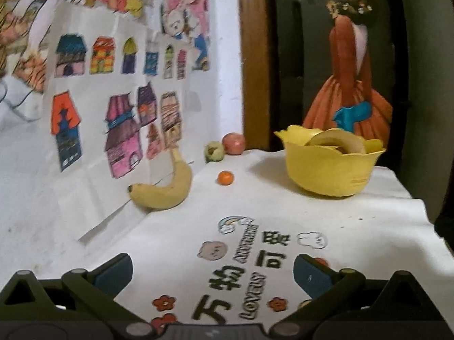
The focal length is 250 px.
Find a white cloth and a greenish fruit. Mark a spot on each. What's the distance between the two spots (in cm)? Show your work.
White cloth: pixel (364, 231), depth ≈ 31.9 cm
Greenish fruit: pixel (213, 151), depth ≈ 61.7 cm
Offset in the image plane ≈ 27.2 cm
Depth offset = 61.7 - 31.9 = 29.8 cm
Total distance = sqrt(offset in the image plane^2 + depth offset^2) = sqrt(27.2^2 + 29.8^2) = 40.3 cm
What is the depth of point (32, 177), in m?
0.193
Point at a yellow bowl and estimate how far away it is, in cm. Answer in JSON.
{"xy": [330, 173], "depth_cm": 37.5}
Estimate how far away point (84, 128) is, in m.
0.250
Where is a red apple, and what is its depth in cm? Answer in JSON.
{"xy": [234, 143], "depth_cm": 66.4}
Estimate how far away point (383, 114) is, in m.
0.991
